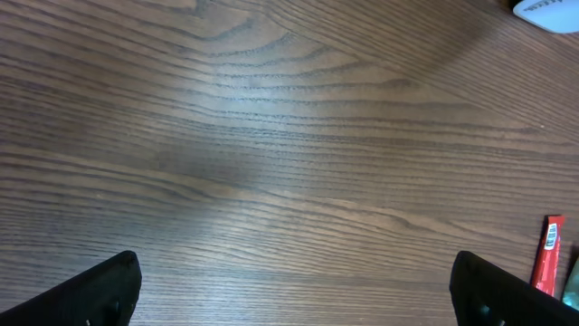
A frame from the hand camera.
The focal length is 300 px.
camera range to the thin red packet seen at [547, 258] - 37 cm.
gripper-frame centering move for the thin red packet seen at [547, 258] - 33 cm to the right, then 20 cm down.
